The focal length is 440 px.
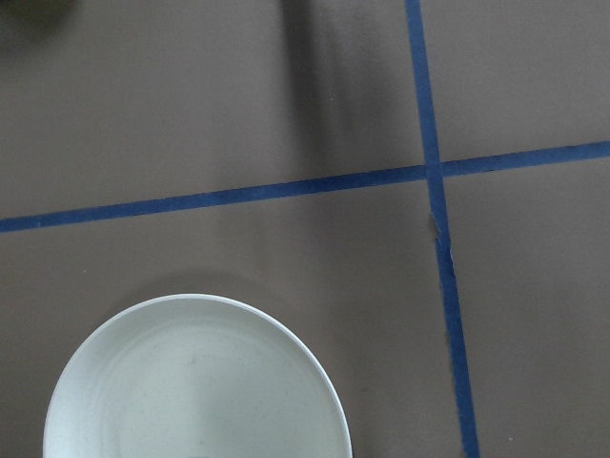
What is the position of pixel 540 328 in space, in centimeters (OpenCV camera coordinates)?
(15.0, 6.5, 28.2)

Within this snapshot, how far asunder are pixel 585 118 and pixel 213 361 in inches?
11.64

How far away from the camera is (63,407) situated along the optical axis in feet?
0.974

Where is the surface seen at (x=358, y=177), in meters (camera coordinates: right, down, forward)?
(0.036, -0.034, 0.302)

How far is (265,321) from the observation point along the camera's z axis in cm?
28.7

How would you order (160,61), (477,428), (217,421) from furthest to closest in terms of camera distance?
(160,61) > (217,421) > (477,428)

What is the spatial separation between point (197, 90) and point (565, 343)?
30.2cm

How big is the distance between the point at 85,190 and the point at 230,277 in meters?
0.128

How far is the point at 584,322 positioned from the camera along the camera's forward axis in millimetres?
279

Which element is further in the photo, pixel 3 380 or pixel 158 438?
pixel 3 380

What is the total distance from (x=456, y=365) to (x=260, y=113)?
217 millimetres

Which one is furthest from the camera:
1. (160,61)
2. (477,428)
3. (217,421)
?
(160,61)

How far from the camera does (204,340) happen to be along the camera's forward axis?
11.98 inches

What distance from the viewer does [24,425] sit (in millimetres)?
329

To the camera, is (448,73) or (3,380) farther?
(3,380)

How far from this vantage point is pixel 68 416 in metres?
0.299

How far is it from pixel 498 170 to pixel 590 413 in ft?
0.537

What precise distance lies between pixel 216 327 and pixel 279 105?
0.528 ft

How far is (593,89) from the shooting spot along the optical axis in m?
0.285

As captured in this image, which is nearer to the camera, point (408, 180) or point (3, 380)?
point (408, 180)

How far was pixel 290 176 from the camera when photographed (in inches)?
12.14

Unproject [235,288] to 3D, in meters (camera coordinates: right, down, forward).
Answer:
(-0.050, 0.043, 0.312)

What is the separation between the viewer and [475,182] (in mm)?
292
